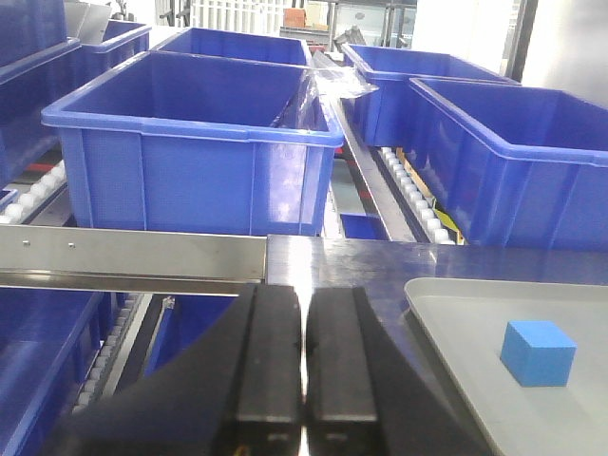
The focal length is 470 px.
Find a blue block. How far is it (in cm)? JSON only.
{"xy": [537, 353], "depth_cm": 33.5}
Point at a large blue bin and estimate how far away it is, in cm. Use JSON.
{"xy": [511, 157], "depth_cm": 57.8}
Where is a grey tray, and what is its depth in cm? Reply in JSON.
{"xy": [463, 315], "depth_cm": 43.3}
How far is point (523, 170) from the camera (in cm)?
59.1
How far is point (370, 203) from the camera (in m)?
0.752
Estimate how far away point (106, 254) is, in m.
0.609
